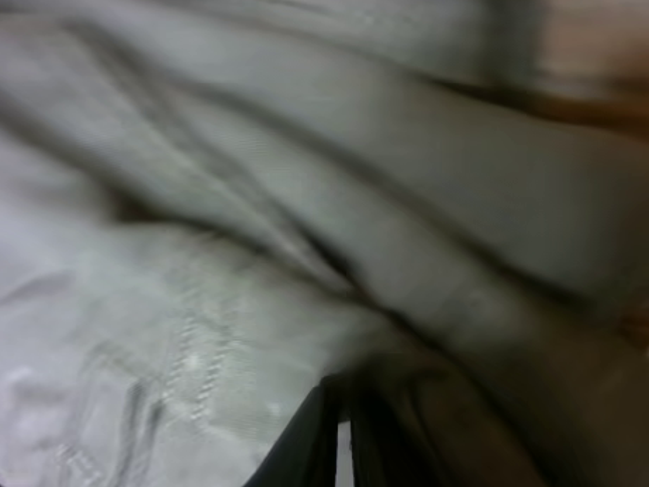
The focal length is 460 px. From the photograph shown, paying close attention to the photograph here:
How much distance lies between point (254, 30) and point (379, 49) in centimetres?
3.1

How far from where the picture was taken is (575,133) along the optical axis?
0.08 meters

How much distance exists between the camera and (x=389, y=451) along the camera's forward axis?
6.5 cm

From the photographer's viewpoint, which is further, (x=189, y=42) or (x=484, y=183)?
(x=189, y=42)

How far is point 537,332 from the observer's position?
0.284ft

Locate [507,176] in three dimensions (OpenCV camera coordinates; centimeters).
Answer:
(3.5, -1.3, 8.5)

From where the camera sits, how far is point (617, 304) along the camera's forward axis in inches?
3.25

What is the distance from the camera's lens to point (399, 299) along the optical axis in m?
0.10

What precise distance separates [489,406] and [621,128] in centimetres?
5.9

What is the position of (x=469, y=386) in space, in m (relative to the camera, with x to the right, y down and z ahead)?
(0.030, 0.030, 0.094)

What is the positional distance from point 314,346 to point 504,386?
4.1cm

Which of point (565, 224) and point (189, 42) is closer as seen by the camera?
point (565, 224)

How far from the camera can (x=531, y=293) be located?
3.41 inches

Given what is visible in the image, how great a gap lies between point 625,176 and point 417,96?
4.1 centimetres

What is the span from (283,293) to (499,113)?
6.0 cm

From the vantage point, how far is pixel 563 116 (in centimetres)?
8.0

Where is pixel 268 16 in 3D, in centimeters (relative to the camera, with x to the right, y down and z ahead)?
(-1.2, -5.1, 10.2)

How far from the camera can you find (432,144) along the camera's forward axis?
9.2cm

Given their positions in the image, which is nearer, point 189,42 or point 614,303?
point 614,303

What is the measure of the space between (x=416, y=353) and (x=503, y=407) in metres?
0.02

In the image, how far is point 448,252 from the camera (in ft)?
0.30
